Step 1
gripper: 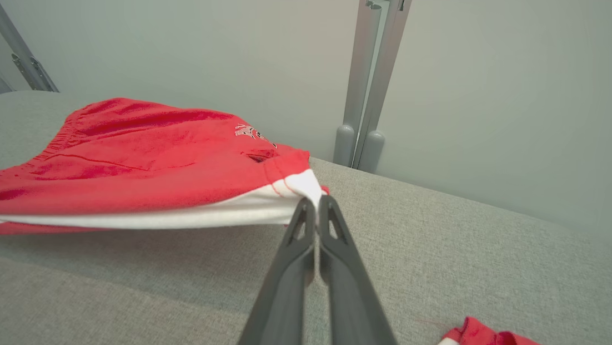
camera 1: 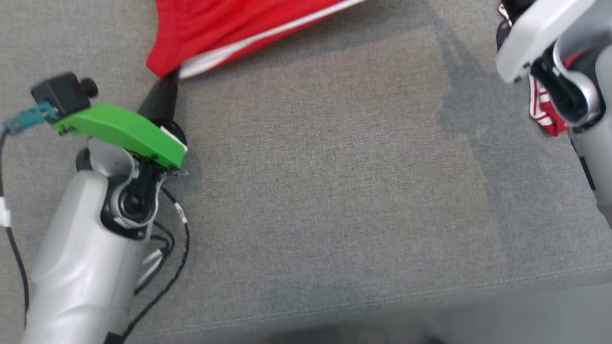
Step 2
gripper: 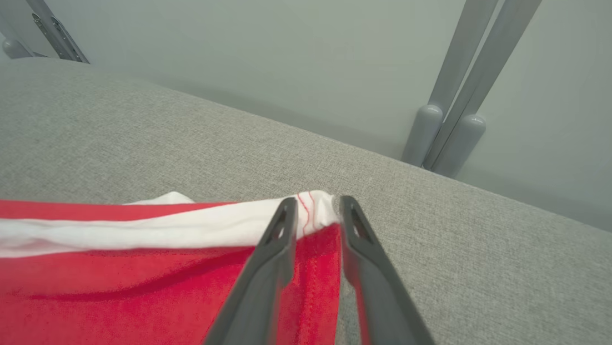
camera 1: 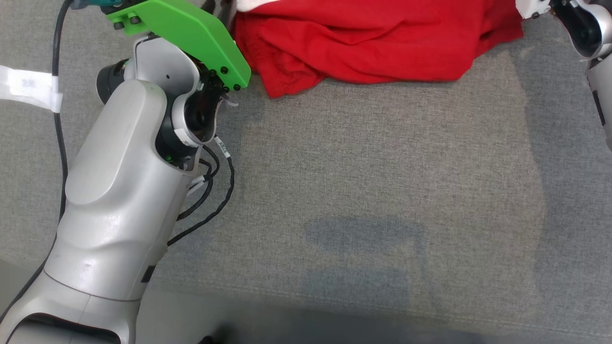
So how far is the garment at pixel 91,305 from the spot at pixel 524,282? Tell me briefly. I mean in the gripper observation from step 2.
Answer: Approximately 23.9 cm.
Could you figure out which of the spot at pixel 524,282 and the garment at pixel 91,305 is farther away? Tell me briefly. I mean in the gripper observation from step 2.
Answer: The spot at pixel 524,282, I'd say.
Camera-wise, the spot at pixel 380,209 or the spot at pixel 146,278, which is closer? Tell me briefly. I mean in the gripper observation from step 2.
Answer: Pretty sure it's the spot at pixel 146,278.
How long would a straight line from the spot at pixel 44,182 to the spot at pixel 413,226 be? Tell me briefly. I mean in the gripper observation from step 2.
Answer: I get 26.8 cm.
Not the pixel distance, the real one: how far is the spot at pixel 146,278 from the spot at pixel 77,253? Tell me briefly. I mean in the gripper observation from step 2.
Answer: Estimated: 4.3 cm.
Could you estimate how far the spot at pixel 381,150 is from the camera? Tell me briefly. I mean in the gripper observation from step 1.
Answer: Roughly 61.8 cm.
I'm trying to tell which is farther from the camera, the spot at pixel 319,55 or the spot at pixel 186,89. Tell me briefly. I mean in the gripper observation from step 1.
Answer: I think the spot at pixel 186,89.
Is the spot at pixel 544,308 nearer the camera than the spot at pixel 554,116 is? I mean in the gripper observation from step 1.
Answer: yes
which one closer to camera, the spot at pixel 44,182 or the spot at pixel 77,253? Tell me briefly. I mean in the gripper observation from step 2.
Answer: The spot at pixel 77,253 is in front.
